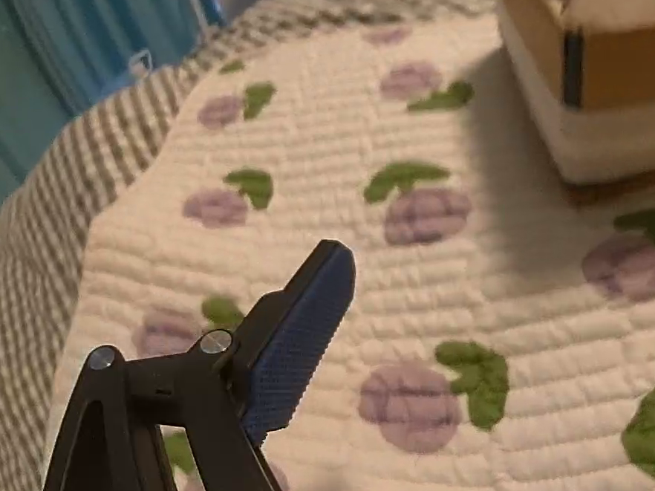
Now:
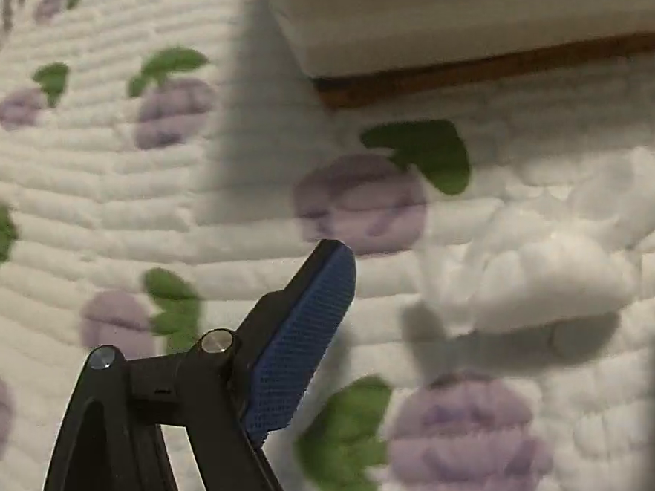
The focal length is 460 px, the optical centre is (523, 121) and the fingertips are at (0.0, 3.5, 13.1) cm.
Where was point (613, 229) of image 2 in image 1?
out of view
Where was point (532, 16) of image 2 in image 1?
out of view
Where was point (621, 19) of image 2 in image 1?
out of view
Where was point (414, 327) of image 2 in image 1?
out of view
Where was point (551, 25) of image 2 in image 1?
out of view
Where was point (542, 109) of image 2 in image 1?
out of view
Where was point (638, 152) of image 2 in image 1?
out of view
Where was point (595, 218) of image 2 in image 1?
out of view
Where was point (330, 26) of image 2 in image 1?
[605, 146]
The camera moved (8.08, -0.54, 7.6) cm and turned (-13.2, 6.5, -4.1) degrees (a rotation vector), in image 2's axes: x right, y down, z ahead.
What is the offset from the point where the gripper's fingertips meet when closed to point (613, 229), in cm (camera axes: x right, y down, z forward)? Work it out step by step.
In image 1: out of view, so can't triangulate
Estimated depth ≈ 11.8 cm
Right of the camera = (x - centre x) * depth / focal length = (613 - 523) * 11.8 / 460 = 2.3 cm
Down from the camera = (y - centre y) * depth / focal length = (229 - 121) * 11.8 / 460 = 2.8 cm
From the fingertips = (right, down, depth) - fingertips = (2.3, 2.8, 11.8) - (0.0, 3.5, 13.1) = (2.3, -0.7, -1.3) cm
Between the fingers? maybe
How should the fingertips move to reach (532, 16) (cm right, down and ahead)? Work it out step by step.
In image 1: out of view, so can't triangulate
Estimated depth ≈ 16.3 cm
Right of the camera = (x - centre x) * depth / focal length = (532 - 523) * 16.3 / 460 = 0.3 cm
Down from the camera = (y - centre y) * depth / focal length = (16 - 121) * 16.3 / 460 = -3.7 cm
From the fingertips = (right, down, depth) - fingertips = (0.3, -3.7, 16.3) - (0.0, 3.5, 13.1) = (0.3, -7.2, 3.2) cm
Between the fingers? no
